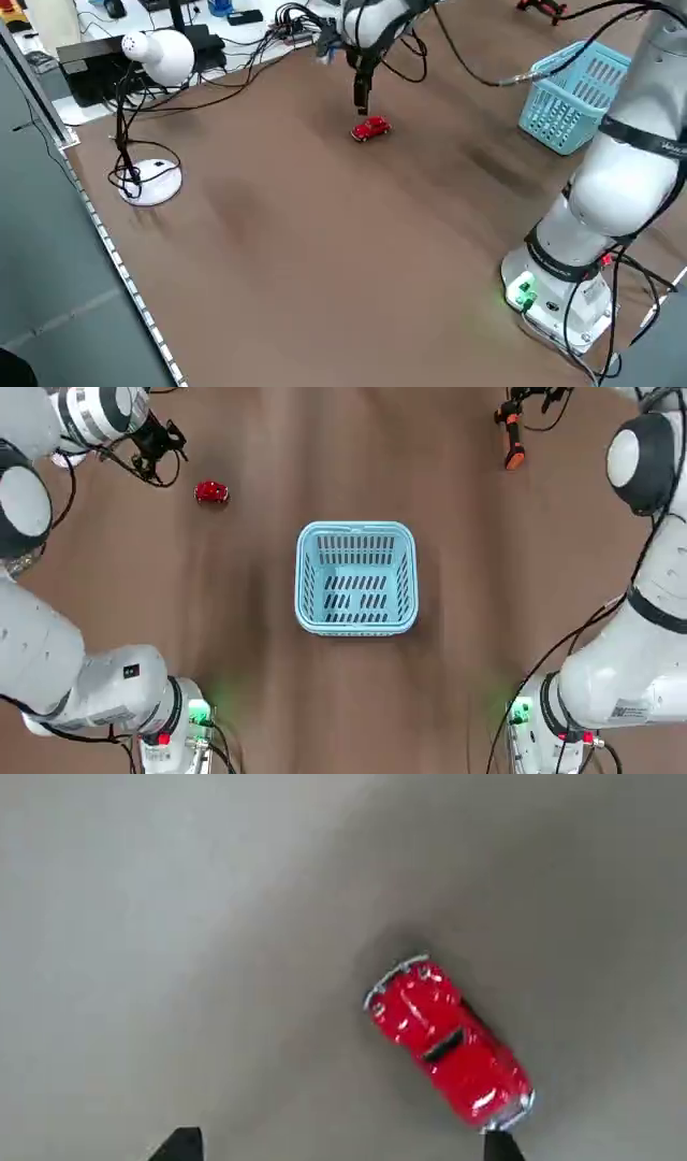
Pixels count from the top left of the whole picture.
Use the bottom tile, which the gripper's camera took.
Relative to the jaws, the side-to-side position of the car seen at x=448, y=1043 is 1.8 inches to the right.
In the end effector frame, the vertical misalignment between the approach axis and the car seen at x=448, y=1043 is 0.2 inches up.
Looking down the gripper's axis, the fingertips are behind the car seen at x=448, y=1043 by 3.9 inches.
